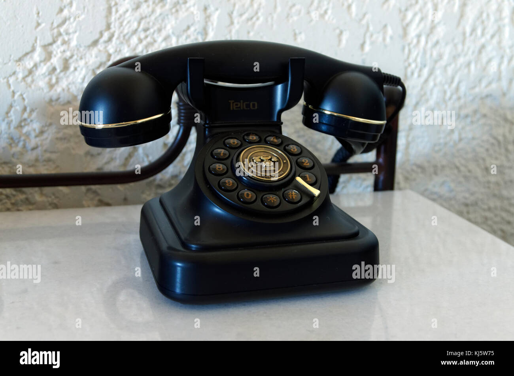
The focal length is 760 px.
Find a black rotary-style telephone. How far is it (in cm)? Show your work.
Position in the image: (244, 163)
Edges: (159, 53), (337, 287)
Apparent size = √((337 - 159)² + (287 - 53)²) = 294 px
Physical size ≈ 22.0 cm
Distance = focal length · physical size / apparent size = 760 · 22.0 / 294 = 56.9 cm
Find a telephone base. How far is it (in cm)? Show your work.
Position in the image: (250, 263)
Edges: (147, 259), (378, 263)
Apparent size = √((378 - 147)² + (263 - 259)²) = 231 px
Physical size ≈ 16.2 cm
Distance = focal length · physical size / apparent size = 760 · 16.2 / 231 = 53.3 cm
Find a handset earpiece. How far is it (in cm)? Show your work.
Position in the image: (123, 109)
Edges: (80, 114), (170, 102)
Apparent size = √((170 - 80)² + (114 - 102)²) = 91 px
Physical size ≈ 6.6 cm
Distance = focal length · physical size / apparent size = 760 · 6.6 / 91 = 55.1 cm
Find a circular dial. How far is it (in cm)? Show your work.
Position in the image: (261, 172)
Edges: (202, 156), (320, 185)
Apparent size = √((320 - 202)² + (185 - 156)²) = 122 px
Physical size ≈ 9.2 cm
Distance = focal length · physical size / apparent size = 760 · 9.2 / 122 = 57.3 cm
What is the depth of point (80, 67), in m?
0.736
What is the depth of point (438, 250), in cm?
64.8
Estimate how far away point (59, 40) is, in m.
0.724
